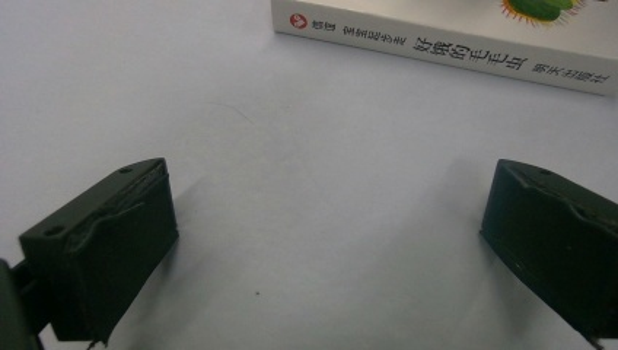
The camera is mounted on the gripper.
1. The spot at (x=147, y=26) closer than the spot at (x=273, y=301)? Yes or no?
no
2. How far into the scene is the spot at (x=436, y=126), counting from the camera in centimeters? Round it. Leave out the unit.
11
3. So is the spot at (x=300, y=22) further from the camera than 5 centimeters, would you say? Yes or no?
yes
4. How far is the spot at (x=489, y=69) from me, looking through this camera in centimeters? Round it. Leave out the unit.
12
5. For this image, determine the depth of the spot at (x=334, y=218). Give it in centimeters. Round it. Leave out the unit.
10
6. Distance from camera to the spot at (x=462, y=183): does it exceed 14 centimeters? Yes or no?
no
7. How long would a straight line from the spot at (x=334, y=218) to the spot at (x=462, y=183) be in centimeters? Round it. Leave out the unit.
4
